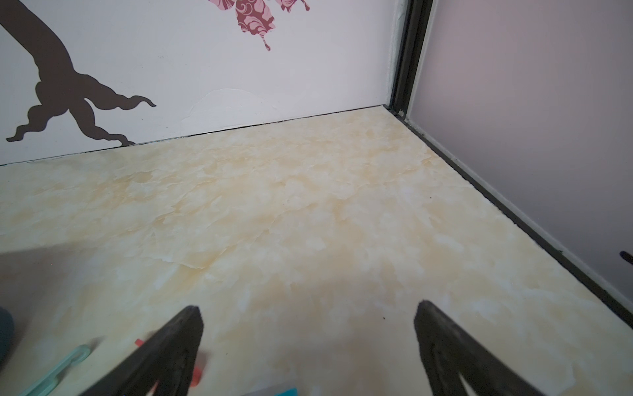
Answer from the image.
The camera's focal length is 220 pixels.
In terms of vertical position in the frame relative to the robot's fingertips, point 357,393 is further down.
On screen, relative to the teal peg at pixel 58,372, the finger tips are higher.
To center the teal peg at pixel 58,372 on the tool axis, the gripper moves 18.3 centimetres to the left and 9.2 centimetres down.
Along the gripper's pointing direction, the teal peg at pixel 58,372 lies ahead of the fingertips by 2.5 centimetres.
